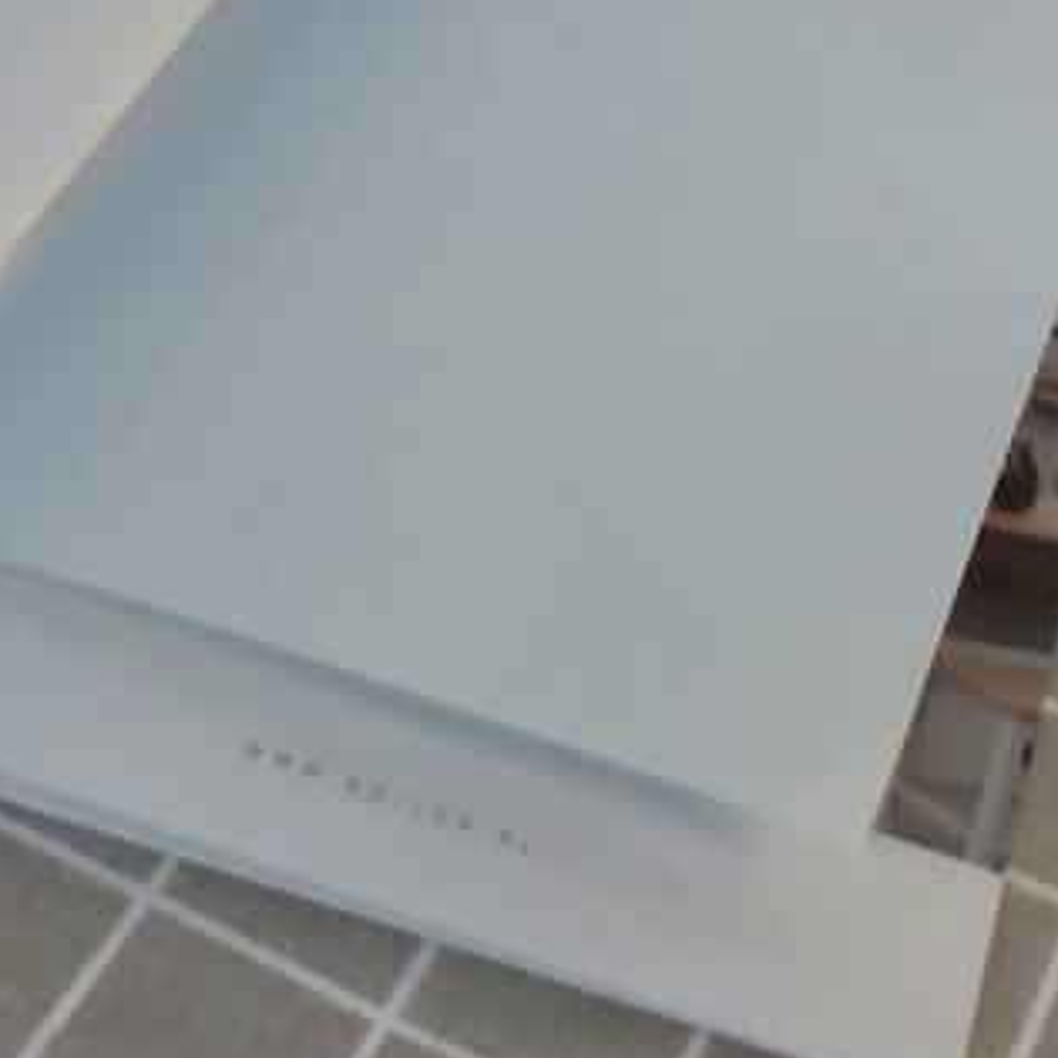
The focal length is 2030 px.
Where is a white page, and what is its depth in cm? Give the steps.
Position in the image: (149, 730)
Opposite edges: (370, 912), (435, 714)
Size in the image = √((435 - 370)² + (912 - 714)²) = 208 px
Physical size ≈ 3.7 cm
Distance = focal length · physical size / size in the image = 2030 · 3.7 / 208 = 36.1 cm
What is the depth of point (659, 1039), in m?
0.342
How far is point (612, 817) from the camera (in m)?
0.354
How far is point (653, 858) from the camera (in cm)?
35.2
